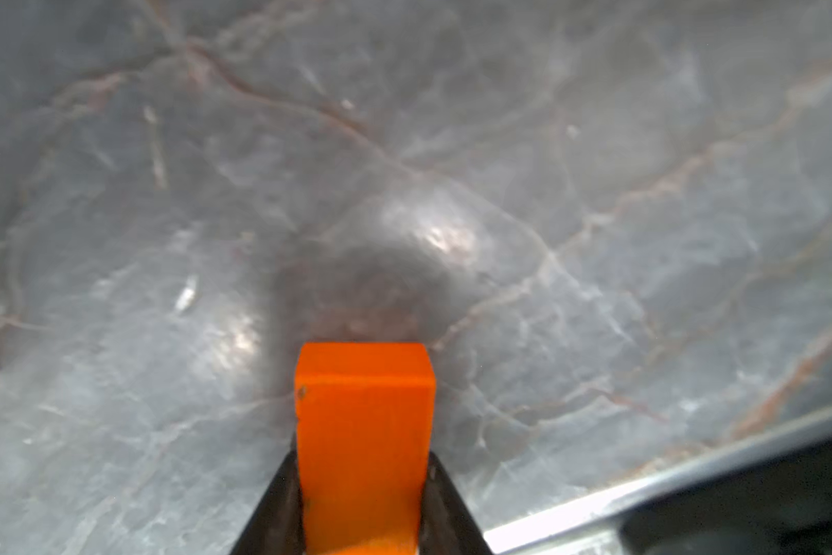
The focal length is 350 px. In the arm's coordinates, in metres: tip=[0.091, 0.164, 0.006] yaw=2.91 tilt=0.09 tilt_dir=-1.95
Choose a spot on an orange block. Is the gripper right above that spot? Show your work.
Orange block: at (364, 414)
Spot straight below the gripper: (371, 466)
Error right in the image: about -0.002 m
Error up in the image: about 0.029 m
Image right, in the arm's axes = (cos(yaw), sin(yaw)) = (cos(2.91), sin(2.91)) = (-0.973, 0.230)
Image up, in the arm's axes = (-sin(yaw), cos(yaw)) = (-0.230, -0.973)
Move = error right * image right + error up * image up = -0.002 * (-0.973, 0.230) + 0.029 * (-0.230, -0.973) = (-0.005, -0.029) m
Goal = tip + move = (0.091, 0.164) + (-0.005, -0.029) = (0.086, 0.135) m
Length of the move = sqrt((-0.005)^2 + (-0.029)^2) = 0.029 m
Lined up (within 0.02 m)? 0.029 >= 0.02, so no
